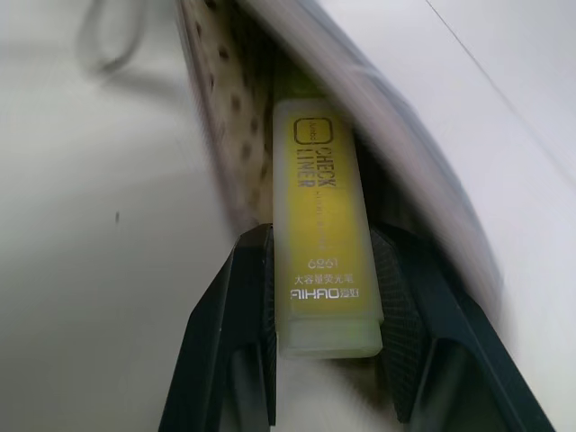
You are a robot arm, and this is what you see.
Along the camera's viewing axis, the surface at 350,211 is 9.0 centimeters out.
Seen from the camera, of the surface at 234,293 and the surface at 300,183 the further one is the surface at 300,183.
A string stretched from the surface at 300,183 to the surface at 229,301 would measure 4.2 centimeters.
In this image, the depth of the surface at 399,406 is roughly 6.9 centimeters.
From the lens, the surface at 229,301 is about 6.5 centimeters away.
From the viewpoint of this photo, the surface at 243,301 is 6.5 centimeters away.
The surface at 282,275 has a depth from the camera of 8.1 centimeters.
